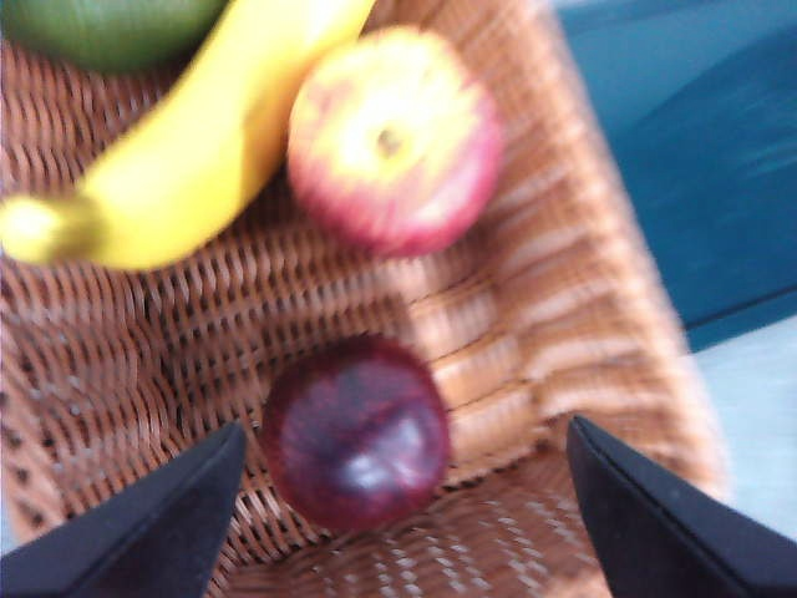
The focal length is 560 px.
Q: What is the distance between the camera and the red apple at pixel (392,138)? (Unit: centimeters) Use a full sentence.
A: The camera is separated from the red apple at pixel (392,138) by 16.3 cm.
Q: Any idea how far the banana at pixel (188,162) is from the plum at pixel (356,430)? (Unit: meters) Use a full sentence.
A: A string stretched from the banana at pixel (188,162) to the plum at pixel (356,430) would measure 0.093 m.
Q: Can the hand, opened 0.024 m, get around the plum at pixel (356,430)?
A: No
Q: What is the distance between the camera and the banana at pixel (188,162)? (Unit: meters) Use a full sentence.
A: From where the picture was taken, the banana at pixel (188,162) is about 0.168 m away.
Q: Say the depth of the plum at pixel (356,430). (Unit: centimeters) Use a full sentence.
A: The plum at pixel (356,430) has a depth from the camera of 15.4 cm.
